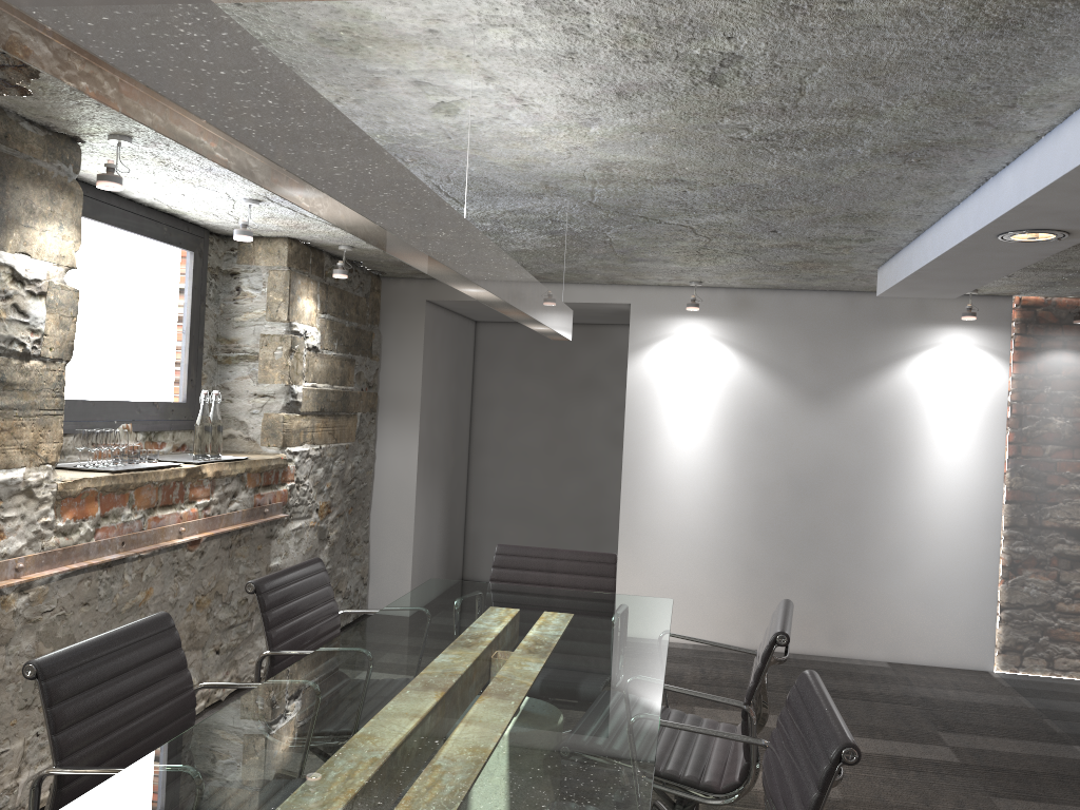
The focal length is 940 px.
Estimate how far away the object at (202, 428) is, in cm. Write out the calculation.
Opposite edges: (204, 389), (201, 459)
Physical span ~ 30.0 cm
Span in pixels = sqrt((204 - 201)**2 + (459 - 389)**2) = 70 px
Distance from the camera = focal length * physical span / span in pixels = 940 * 30.0 / 70 = 402.9 cm
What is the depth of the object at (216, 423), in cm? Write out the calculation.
Opposite edges: (216, 389), (216, 458)
Physical span ~ 29.9 cm
Span in pixels = 458 - 389 = 69 px
Distance from the camera = focal length * physical span / span in pixels = 940 * 29.9 / 69 = 407.3 cm
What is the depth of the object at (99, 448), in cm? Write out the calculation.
Opposite edges: (75, 444), (131, 444)
Physical span ~ 20.1 cm
Span in pixels = 131 - 75 = 56 px
Distance from the camera = focal length * physical span / span in pixels = 940 * 20.1 / 56 = 337.4 cm
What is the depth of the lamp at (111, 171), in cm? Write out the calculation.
Opposite edges: (119, 132), (107, 191)
Physical span ~ 18.7 cm
Span in pixels = sqrt((119 - 107)**2 + (191 - 132)**2) = 60 px
Distance from the camera = focal length * physical span / span in pixels = 940 * 18.7 / 60 = 293.0 cm
